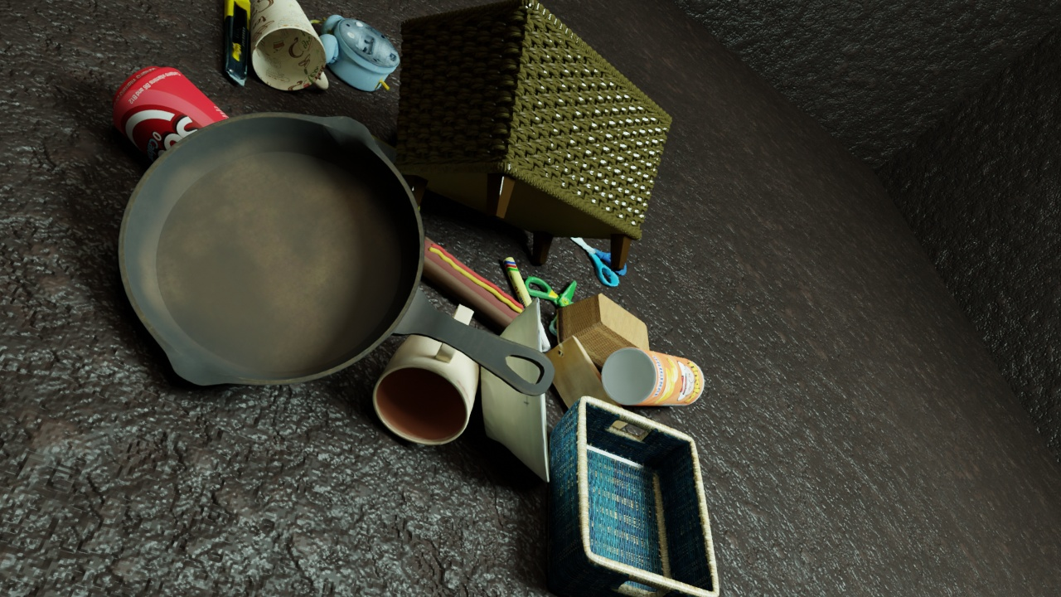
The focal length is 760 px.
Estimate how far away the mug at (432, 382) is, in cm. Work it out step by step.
Edges: (450, 346), (403, 438)
Actual size parallel to the image plane ≈ 9.3 cm
Size in the image = √((450 - 403)² + (438 - 346)²) = 103 px
Distance = focal length × actual size / size in the image = 760 × 9.3 / 103 = 68.6 cm
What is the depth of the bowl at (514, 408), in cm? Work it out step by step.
Edges: (536, 298), (535, 473)
Actual size parallel to the image plane ≈ 16.8 cm
Size in the image = √((536 - 535)² + (473 - 298)²) = 175 px
Distance = focal length × actual size / size in the image = 760 × 16.8 / 175 = 73.0 cm
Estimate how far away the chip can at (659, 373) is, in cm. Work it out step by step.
Edges: (601, 377), (704, 377)
Actual size parallel to the image plane ≈ 12.1 cm
Size in the image = 704 - 601 = 103 px
Distance = focal length × actual size / size in the image = 760 × 12.1 / 103 = 89.3 cm
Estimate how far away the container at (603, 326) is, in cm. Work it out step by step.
Edges: (560, 340), (632, 313)
Actual size parallel to the image plane ≈ 9.4 cm
Size in the image = √((632 - 560)² + (340 - 313)²) = 77 px
Distance = focal length × actual size / size in the image = 760 × 9.4 / 77 = 92.8 cm
